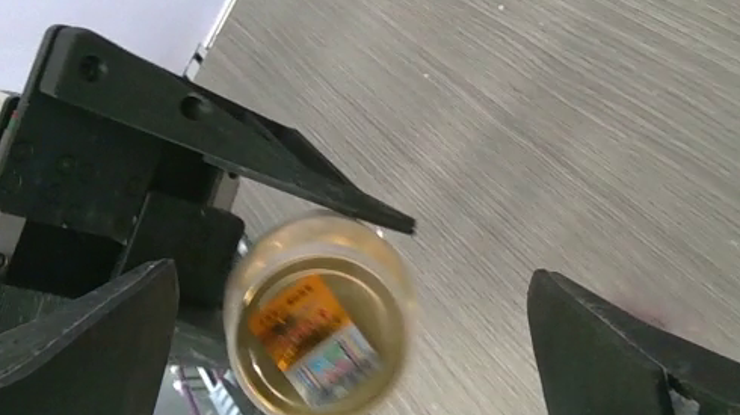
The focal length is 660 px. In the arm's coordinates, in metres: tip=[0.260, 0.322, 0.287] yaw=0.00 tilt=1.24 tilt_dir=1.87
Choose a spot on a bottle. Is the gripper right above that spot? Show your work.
Bottle: at (317, 299)
Going straight down, the gripper lands at: (356, 279)
Gap right in the image ≈ -0.009 m
Gap up in the image ≈ -0.004 m
Image right, in the arm's axes = (cos(yaw), sin(yaw)) = (cos(0.00), sin(0.00)) = (1.000, 0.000)
Image up, in the arm's axes = (-sin(yaw), cos(yaw)) = (0.000, 1.000)
Move = gap right × image right + gap up × image up = -0.009 × (1.000, 0.000) + (-0.004) × (0.000, 1.000) = (-0.009, -0.004) m
Goal = tip + move = (0.260, 0.322) + (-0.009, -0.004) = (0.251, 0.318) m
Length of the move = √((-0.009)² + (-0.004)²) = 0.010 m
Lined up (within 0.02 m)? 0.010 < 0.02, so yes
